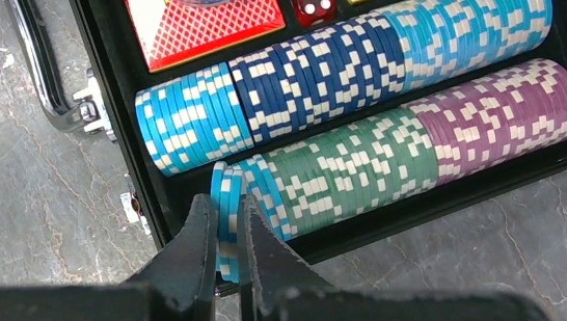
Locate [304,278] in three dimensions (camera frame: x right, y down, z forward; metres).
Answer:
(0.004, 0.022, 0.083)

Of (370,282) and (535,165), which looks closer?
(535,165)

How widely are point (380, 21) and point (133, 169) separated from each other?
4.81 inches

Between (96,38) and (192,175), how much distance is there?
7.3cm

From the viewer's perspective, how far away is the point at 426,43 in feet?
0.627

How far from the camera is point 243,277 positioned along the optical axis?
8.2 centimetres

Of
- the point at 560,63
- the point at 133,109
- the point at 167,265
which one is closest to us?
the point at 167,265

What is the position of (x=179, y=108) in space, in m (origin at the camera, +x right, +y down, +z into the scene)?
(-0.043, -0.021, 0.178)

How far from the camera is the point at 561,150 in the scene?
216mm

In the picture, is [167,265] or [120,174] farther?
[120,174]

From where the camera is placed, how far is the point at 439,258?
0.244 m

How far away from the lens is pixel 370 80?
0.191 m

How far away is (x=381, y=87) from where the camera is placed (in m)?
0.195

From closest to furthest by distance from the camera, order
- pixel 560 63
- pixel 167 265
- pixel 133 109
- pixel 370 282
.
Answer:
pixel 167 265 → pixel 133 109 → pixel 560 63 → pixel 370 282

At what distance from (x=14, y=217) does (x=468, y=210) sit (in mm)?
235

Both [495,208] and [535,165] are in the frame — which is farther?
[495,208]

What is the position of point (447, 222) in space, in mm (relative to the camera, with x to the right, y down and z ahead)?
(84, 32, 245)

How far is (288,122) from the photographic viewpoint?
7.48 inches

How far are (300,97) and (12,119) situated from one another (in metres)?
0.146

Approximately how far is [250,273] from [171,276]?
14mm

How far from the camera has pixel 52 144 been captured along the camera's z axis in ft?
0.706

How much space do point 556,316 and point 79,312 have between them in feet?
0.924

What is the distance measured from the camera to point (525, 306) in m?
0.036
